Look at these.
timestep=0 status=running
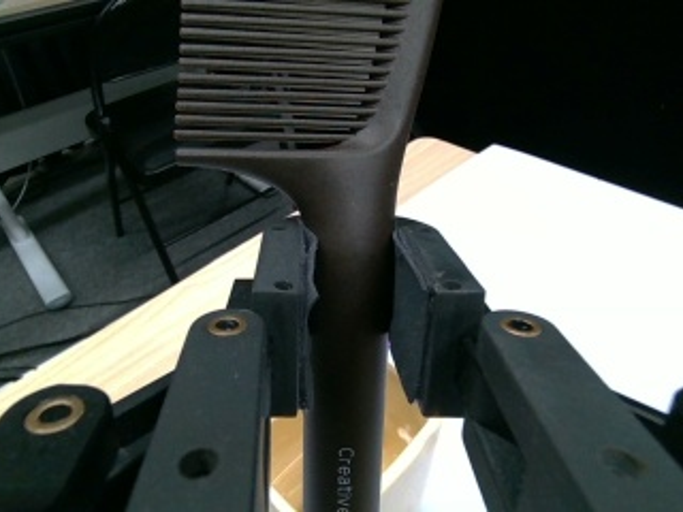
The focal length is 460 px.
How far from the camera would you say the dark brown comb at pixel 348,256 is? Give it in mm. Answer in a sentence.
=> The distance between the lens and the dark brown comb at pixel 348,256 is 99 millimetres.
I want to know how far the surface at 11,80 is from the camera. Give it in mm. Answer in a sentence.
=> The z-distance from the camera to the surface at 11,80 is 1449 millimetres.
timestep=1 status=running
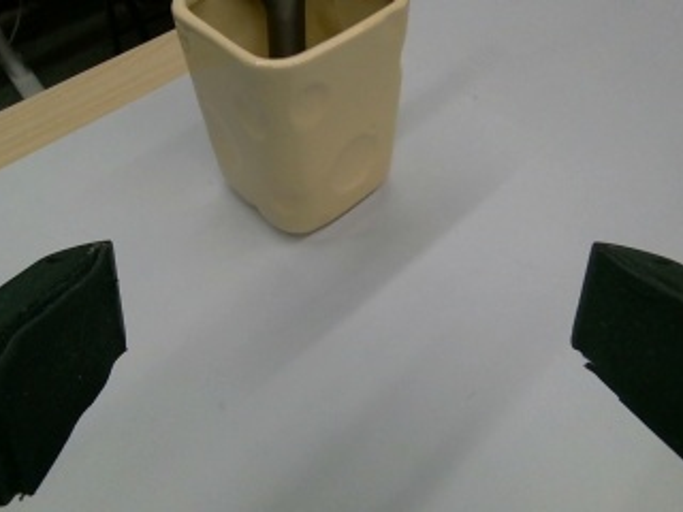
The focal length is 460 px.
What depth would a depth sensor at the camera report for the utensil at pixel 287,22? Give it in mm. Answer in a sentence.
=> Relative to the camera, the utensil at pixel 287,22 sits at a depth of 210 millimetres.
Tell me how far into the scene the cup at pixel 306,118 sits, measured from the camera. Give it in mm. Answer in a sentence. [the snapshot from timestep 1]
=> The camera depth at the cup at pixel 306,118 is 189 millimetres.
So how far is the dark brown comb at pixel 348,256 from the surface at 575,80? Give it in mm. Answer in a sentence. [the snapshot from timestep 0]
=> The surface at 575,80 lies at a distance from the dark brown comb at pixel 348,256 of about 1164 millimetres.
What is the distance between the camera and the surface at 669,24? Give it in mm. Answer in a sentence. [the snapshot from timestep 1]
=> In camera coordinates, the surface at 669,24 has a depth of 371 millimetres.
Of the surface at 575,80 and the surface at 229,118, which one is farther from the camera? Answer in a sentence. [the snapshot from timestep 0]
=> As for the surface at 229,118 and the surface at 575,80, the farther away is the surface at 575,80.
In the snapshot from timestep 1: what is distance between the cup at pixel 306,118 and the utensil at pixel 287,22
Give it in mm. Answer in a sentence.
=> The utensil at pixel 287,22 lies at a distance from the cup at pixel 306,118 of about 56 millimetres.
